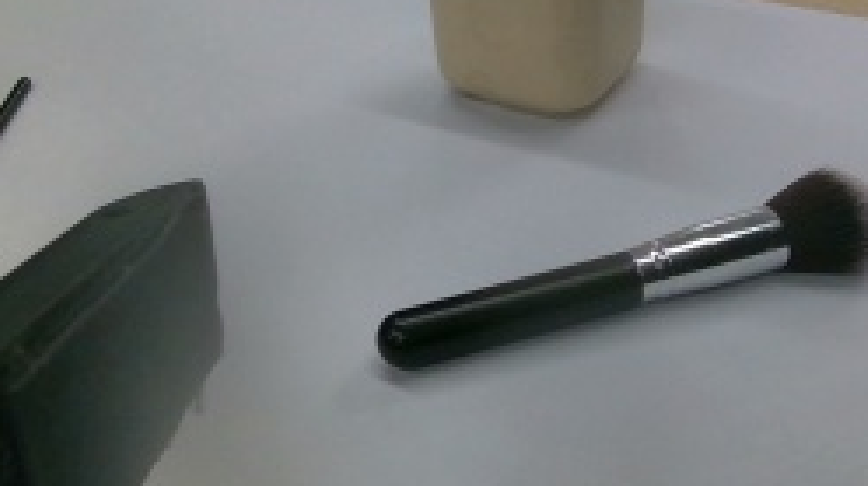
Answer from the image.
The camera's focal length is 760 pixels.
1. What's the overall length of the silver ferrule at pixel <729, 249>?
approx. 0.047 metres
2. How much distance separates the camera from the silver ferrule at pixel <729, 249>?
approx. 0.237 metres
3. narrower than 0.04 metres, the silver ferrule at pixel <729, 249>?
yes
4. Please report the distance between the lens and the small brush at pixel <810, 236>.
approx. 0.239 metres
